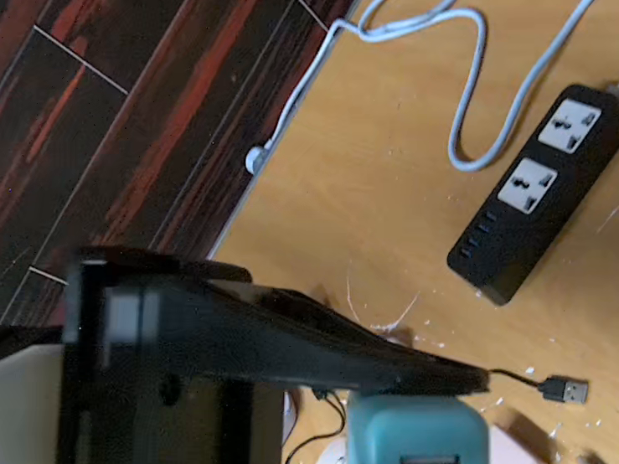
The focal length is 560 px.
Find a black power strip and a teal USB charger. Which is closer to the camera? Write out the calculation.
Black power strip: at (533, 202), depth ≈ 40.5 cm
Teal USB charger: at (416, 439), depth ≈ 12.3 cm
Comparison: 12.3 < 40.5
Closer to the camera: teal USB charger
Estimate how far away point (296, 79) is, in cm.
78.9
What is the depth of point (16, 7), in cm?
57.9
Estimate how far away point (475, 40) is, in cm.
55.0
